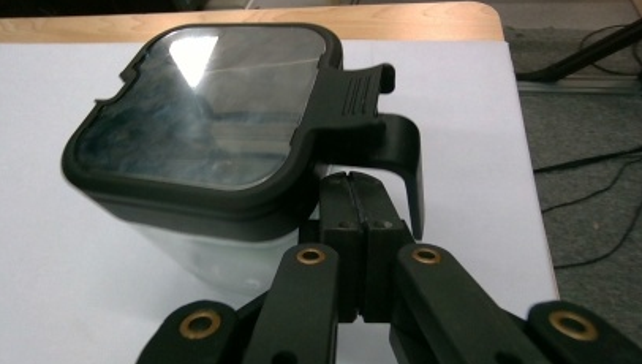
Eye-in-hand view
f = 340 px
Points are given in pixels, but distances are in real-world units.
As the crow flies, pixel column 190, row 208 to pixel column 416, row 117 is 15.7 cm.
The distance from the camera to pixel column 190, row 208 is 8.5 cm.
Of pixel column 101, row 24 and pixel column 188, row 328, the more remote from the camera is pixel column 101, row 24.
As the crow flies, pixel column 351, row 46 to pixel column 188, row 328 is 23.5 cm.
Looking at pixel column 416, row 117 and pixel column 351, row 46, the camera sits closer to pixel column 416, row 117.
Of pixel column 377, row 336 and pixel column 200, row 209, the one sitting further away is pixel column 377, row 336.
